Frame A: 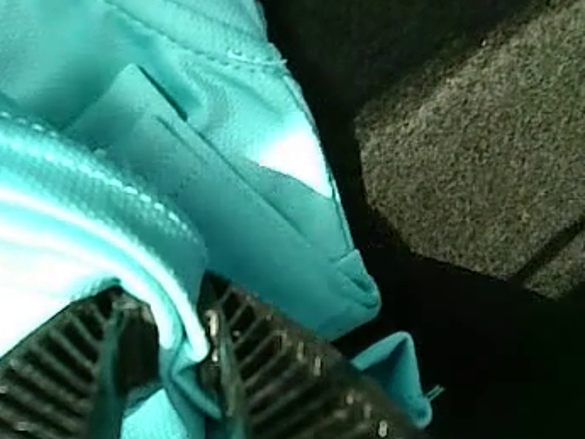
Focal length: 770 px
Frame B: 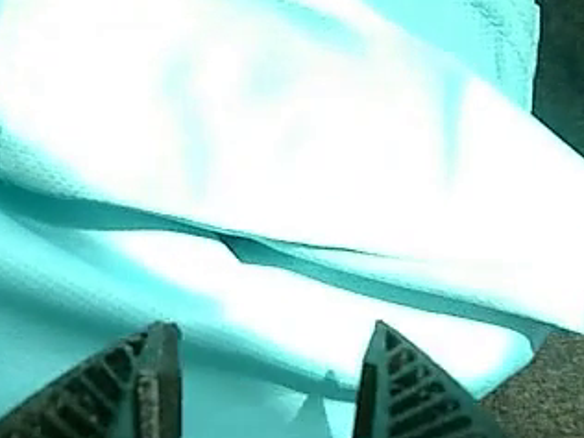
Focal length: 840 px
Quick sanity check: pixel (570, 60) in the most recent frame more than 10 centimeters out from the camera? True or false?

true

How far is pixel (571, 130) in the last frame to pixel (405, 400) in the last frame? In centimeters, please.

12.6

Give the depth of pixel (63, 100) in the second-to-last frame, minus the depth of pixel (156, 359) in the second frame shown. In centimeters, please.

3.1

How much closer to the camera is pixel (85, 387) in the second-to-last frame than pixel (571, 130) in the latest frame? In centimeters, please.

11.8

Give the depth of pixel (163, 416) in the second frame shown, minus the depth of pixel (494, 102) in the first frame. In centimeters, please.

-6.0

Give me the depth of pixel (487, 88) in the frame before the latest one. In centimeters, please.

18.5

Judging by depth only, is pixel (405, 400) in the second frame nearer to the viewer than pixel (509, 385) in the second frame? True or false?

true

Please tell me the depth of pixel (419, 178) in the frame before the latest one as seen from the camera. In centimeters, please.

19.0

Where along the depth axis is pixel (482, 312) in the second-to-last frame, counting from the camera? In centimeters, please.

20.0

